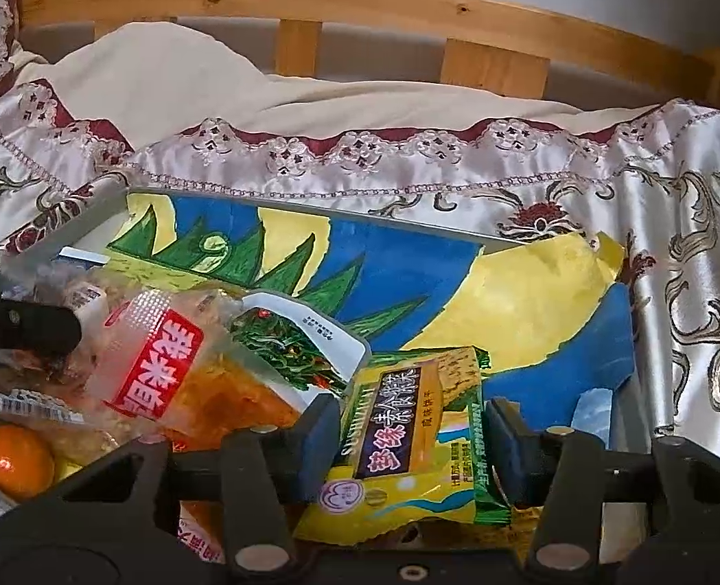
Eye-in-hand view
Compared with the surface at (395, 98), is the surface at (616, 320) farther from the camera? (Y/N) N
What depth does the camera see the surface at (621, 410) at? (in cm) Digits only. 19.1
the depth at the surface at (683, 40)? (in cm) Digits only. 49.9
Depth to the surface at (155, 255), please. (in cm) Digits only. 34.4
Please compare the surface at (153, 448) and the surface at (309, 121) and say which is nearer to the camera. surface at (153, 448)
